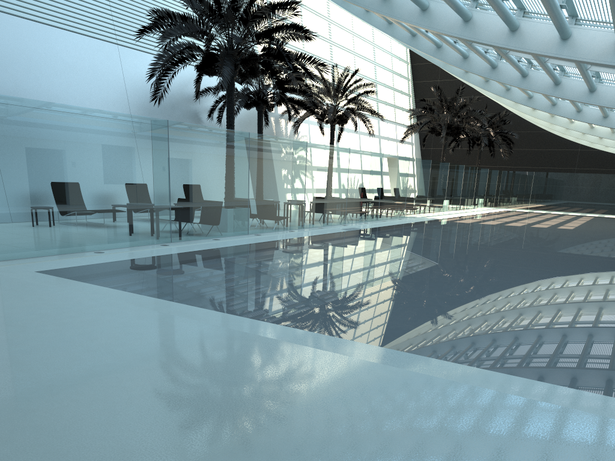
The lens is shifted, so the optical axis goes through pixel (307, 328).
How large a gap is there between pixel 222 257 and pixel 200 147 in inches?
133

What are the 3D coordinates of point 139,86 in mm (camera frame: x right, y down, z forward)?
(-6004, -8599, 18661)

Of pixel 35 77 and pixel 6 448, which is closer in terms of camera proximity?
pixel 6 448

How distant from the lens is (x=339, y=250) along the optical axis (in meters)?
12.5

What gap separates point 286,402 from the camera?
12.5 feet

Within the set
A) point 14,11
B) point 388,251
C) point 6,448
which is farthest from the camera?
point 14,11

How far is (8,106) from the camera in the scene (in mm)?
8493

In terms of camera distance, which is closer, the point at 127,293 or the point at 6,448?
the point at 6,448

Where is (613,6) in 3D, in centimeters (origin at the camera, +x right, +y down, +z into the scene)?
(419, -441, 717)

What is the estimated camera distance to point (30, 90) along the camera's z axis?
15.3 m

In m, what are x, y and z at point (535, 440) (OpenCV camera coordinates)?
(1.48, 0.73, 3.40)

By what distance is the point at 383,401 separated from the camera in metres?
3.90

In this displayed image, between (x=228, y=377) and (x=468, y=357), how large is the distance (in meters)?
2.39

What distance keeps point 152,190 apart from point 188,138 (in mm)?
1596

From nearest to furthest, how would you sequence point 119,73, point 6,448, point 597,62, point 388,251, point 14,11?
point 6,448, point 597,62, point 388,251, point 14,11, point 119,73

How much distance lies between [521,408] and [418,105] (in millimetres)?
42314

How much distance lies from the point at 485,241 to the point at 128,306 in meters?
12.5

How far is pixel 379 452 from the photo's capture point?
10.4ft

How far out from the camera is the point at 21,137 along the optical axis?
876 cm

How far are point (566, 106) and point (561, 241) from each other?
6895 mm

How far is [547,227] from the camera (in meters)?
22.7

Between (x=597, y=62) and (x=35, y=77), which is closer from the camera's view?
(x=597, y=62)

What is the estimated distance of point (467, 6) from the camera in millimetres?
10899
